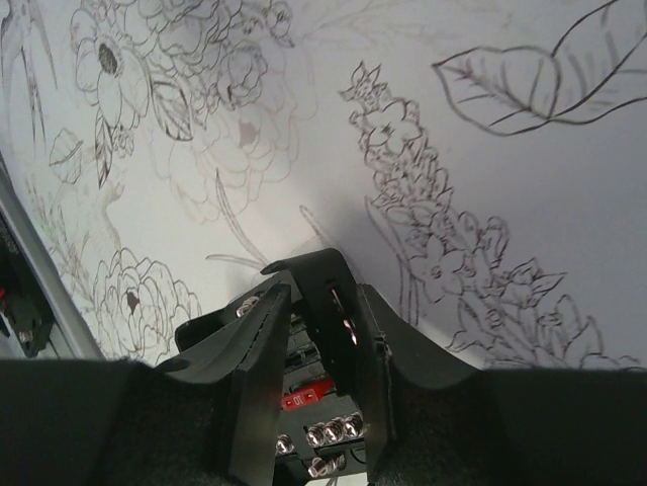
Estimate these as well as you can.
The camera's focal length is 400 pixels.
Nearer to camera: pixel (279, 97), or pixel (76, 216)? It's pixel (279, 97).
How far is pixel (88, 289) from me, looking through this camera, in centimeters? 30.5 centimetres or so.
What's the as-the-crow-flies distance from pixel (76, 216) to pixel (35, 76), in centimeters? About 11.3 centimetres, straight-line.
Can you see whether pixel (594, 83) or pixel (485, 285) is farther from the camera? Pixel (485, 285), it's more distant.
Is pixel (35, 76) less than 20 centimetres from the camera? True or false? false
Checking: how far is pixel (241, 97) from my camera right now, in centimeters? It's 18.4 centimetres away.
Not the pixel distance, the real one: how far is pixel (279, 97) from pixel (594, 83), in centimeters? Estimated: 11.5 centimetres.
